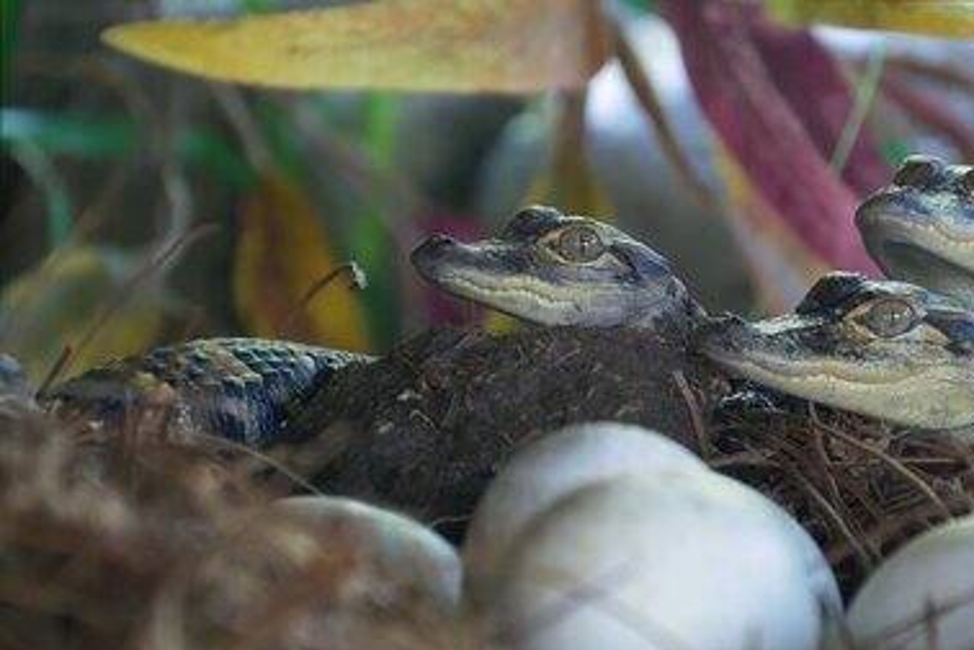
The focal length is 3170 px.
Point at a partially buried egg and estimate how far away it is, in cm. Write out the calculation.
Pixel: (668, 586)
Edges: (506, 586), (838, 591)
Apparent size = sqrt((838 - 506)^2 + (591 - 586)^2) = 332 px
True size ≈ 3.7 cm
Depth = focal length * true size / apparent size = 3170 * 3.7 / 332 = 35.3 cm
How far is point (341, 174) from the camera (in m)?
0.736
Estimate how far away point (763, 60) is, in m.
0.644
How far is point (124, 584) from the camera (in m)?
0.336
